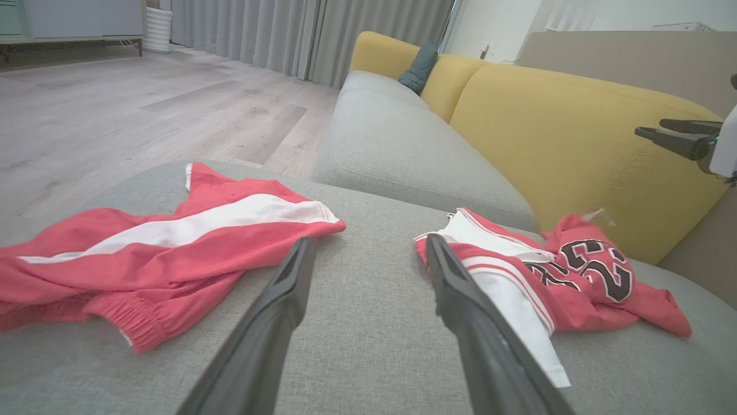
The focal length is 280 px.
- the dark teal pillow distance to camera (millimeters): 2183
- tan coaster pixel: tan coaster not visible
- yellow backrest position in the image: [565, 127]
